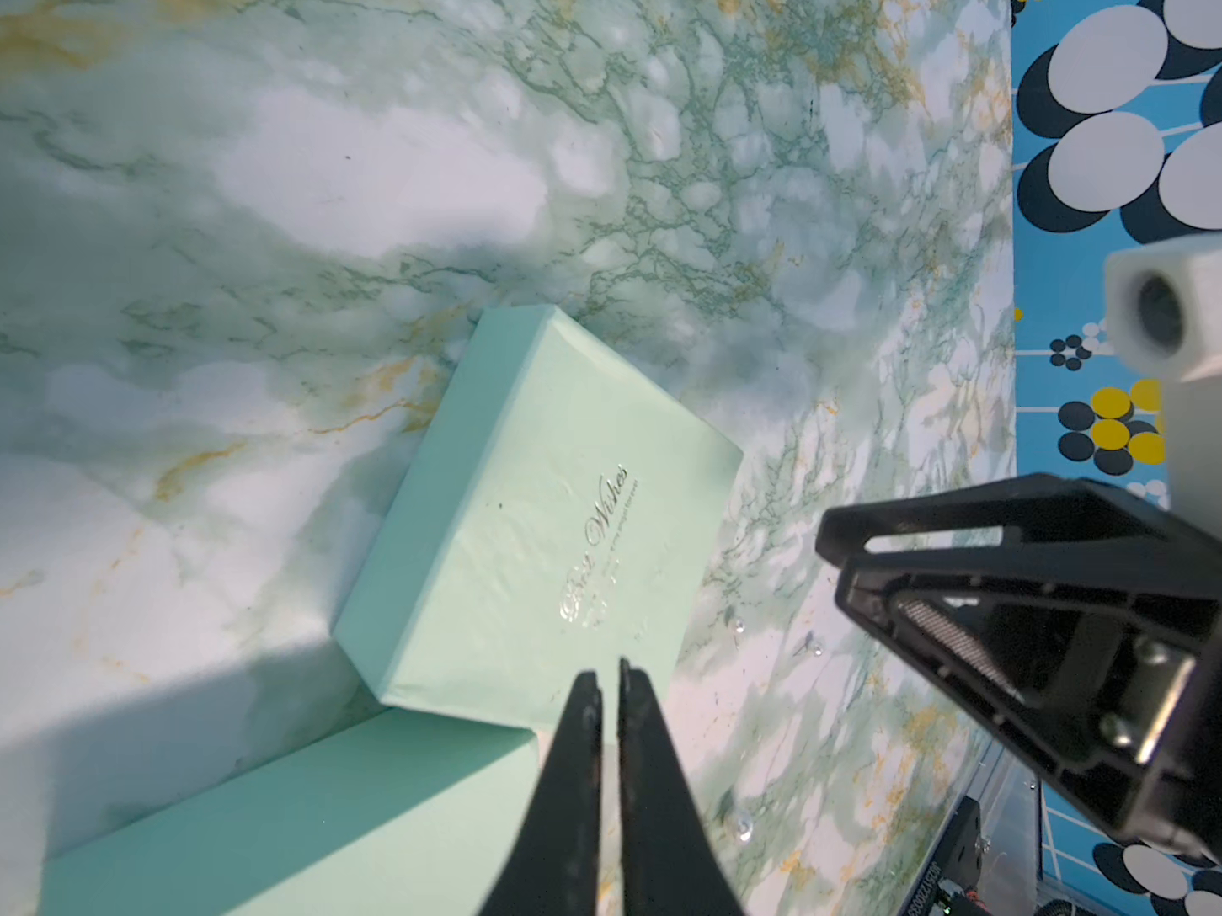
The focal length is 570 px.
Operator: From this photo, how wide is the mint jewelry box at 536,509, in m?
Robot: 0.096 m
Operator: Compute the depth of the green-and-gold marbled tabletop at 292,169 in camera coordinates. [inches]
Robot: 5.3 in
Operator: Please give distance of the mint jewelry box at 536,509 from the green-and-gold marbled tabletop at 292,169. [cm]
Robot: 9.6 cm
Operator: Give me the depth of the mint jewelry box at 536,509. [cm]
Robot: 14.2 cm
